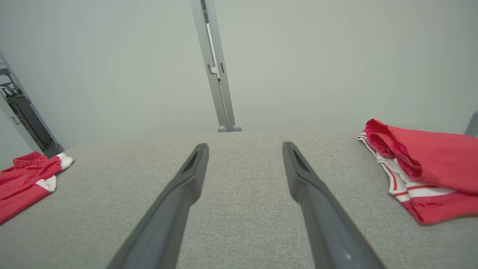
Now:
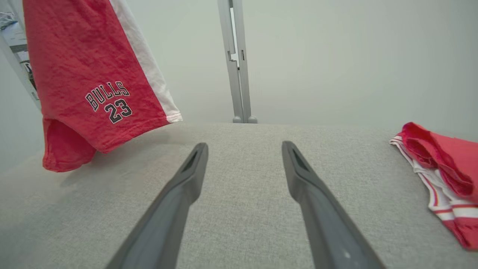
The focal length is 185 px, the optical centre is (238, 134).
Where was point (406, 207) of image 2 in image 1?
[370, 193]
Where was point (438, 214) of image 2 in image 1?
[397, 197]
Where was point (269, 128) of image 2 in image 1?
[250, 134]
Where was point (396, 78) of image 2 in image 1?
[363, 80]
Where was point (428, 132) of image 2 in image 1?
[386, 126]
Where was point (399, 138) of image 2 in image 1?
[364, 134]
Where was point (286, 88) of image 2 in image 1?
[265, 96]
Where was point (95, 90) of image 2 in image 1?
moved
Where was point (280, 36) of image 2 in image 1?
[255, 48]
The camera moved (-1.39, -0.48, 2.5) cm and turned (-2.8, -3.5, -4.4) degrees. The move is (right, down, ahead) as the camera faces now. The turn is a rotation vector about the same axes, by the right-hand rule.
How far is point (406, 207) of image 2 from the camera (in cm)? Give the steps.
Same point in image 1: (370, 193)
Lens distortion: too large to triangulate
Estimated depth ≈ 20.8 cm
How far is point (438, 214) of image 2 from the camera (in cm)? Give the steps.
Same point in image 1: (397, 197)
Lens distortion: too large to triangulate
Estimated depth ≈ 19.0 cm
